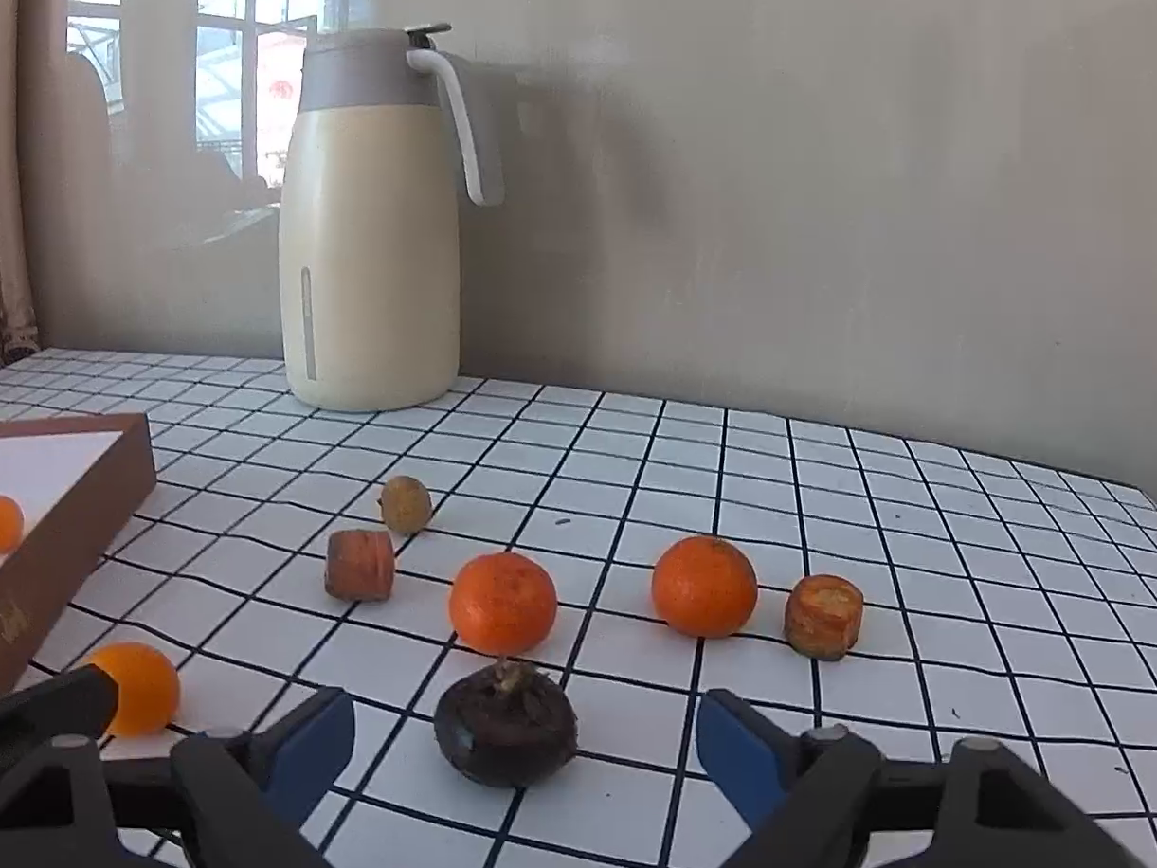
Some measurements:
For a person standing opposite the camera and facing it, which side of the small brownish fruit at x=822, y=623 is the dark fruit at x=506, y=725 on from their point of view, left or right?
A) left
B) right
B
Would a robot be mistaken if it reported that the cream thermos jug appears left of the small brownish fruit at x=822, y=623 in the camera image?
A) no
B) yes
A
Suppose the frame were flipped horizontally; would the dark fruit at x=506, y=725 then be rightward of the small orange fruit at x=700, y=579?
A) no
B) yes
B
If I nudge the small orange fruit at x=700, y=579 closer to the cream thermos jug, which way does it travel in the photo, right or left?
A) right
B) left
B
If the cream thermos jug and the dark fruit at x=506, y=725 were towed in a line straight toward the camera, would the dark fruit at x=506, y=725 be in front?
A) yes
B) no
A
